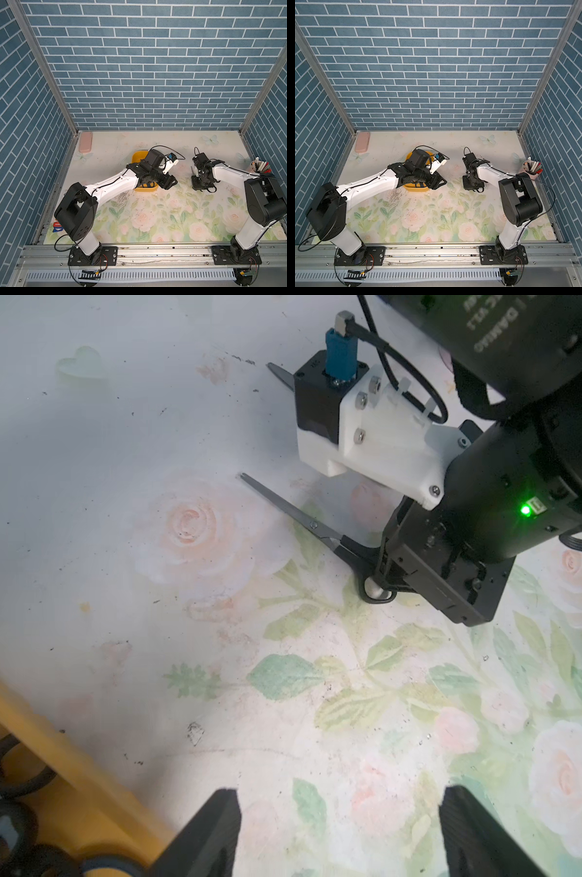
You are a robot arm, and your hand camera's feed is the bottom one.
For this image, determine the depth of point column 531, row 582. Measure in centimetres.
I'd say 27.9 cm.

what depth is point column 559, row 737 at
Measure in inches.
The camera is 9.2 in from point column 559, row 737.

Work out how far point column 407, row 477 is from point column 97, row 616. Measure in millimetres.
I'd say 205 mm.

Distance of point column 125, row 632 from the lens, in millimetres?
Roughly 227 mm.

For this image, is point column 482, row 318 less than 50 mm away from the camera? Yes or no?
no

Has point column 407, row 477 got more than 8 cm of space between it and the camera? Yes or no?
yes

